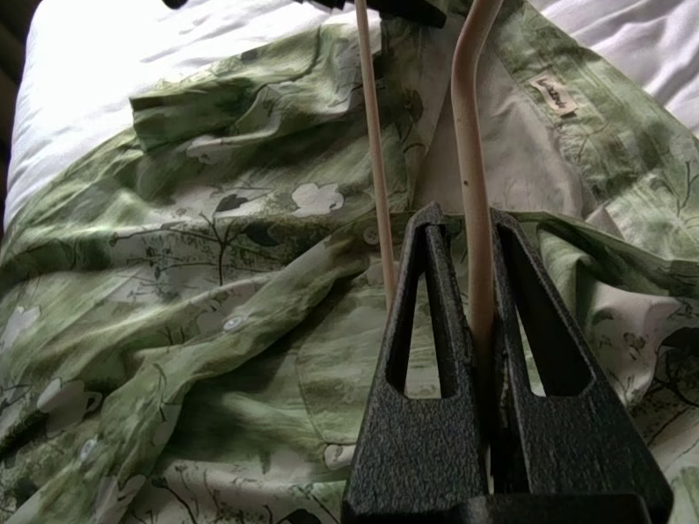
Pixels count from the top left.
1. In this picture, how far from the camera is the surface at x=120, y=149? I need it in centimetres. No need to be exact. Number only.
51
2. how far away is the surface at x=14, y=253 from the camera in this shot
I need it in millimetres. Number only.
481
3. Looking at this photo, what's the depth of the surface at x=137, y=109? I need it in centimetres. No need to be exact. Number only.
46
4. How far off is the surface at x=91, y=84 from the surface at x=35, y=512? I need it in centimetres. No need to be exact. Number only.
44
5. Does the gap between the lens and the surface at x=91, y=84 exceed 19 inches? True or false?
True
